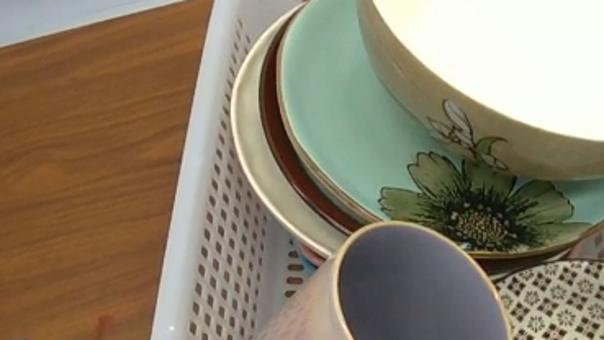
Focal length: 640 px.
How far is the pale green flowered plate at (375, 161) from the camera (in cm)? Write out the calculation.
True size ≈ 17.7 cm
Opposite edges: (279, 47), (570, 246)
Size in the image = sqrt((570 - 279)^2 + (246 - 47)^2) = 353 px
Depth = focal length * true size / size in the image = 640 * 17.7 / 353 = 32.1 cm
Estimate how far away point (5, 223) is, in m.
0.47
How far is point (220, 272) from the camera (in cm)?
34.1
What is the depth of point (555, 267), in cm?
30.8
